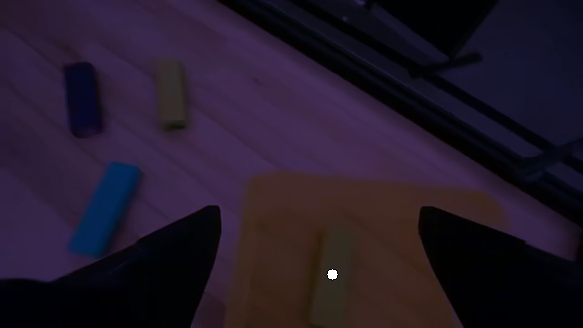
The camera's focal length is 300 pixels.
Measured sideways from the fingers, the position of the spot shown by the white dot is 2 cm to the right.
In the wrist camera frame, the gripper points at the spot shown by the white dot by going down.
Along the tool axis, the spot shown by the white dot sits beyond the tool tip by 9 cm.
